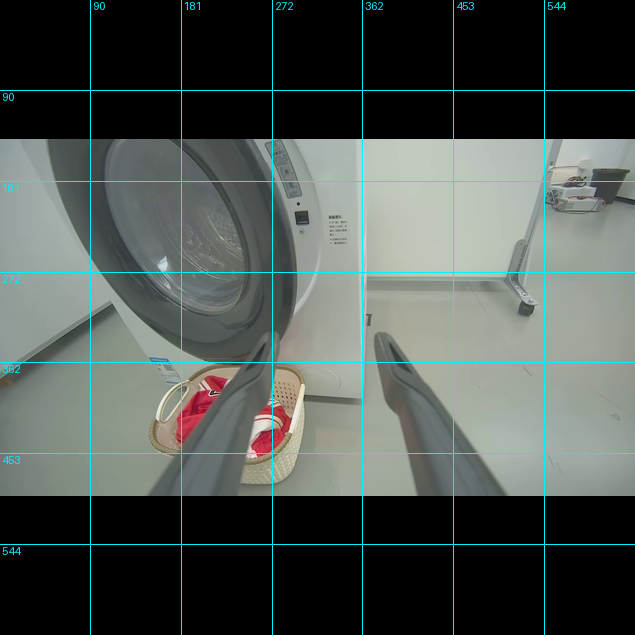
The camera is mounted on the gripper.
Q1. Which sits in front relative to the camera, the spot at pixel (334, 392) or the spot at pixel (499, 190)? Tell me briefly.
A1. Closer: the spot at pixel (334, 392)

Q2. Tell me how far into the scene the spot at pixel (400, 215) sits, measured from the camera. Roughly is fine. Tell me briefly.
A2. Close to 0.89 m.

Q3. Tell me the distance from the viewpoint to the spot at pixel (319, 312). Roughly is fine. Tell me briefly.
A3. Around 0.48 m.

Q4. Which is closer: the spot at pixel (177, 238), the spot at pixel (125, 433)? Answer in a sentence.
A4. The spot at pixel (177, 238) is closer.

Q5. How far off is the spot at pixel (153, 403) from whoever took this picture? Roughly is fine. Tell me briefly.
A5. About 0.71 m from the camera.

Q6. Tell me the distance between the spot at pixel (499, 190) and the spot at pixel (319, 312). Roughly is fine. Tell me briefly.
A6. Looks like 0.81 m.

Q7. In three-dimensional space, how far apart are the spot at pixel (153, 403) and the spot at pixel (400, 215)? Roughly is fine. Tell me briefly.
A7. About 1.04 m.

